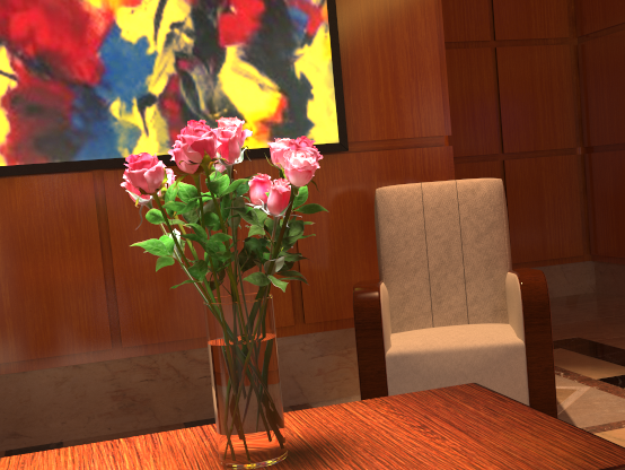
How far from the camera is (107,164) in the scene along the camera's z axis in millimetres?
4253

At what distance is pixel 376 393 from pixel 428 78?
64.6 inches

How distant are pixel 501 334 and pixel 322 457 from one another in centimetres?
214

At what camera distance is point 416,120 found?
15.2ft

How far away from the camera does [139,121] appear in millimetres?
4282

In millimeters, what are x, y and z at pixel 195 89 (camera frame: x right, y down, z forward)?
(-489, -613, 4336)

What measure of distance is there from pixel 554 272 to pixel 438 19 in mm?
3156

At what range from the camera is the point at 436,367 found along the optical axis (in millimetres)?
3695

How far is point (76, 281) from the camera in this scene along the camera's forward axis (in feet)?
14.1

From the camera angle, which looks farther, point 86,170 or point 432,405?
point 86,170

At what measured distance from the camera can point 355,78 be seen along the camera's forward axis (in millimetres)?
4566

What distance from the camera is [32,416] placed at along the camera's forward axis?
4.32m

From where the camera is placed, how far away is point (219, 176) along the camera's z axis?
173 cm

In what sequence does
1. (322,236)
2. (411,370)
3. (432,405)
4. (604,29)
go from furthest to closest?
1. (604,29)
2. (322,236)
3. (411,370)
4. (432,405)

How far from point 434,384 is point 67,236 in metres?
1.68

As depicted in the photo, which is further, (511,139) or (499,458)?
(511,139)

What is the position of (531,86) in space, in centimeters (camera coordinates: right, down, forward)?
(158, -107, 714)

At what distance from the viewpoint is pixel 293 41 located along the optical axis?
4.43 m

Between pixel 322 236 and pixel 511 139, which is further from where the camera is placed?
pixel 511 139

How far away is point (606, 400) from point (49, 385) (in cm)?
234

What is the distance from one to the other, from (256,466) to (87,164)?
8.99 ft

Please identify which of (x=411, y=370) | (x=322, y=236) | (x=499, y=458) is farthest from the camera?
(x=322, y=236)

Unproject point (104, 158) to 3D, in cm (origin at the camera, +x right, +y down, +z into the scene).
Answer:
(-85, -31, 426)
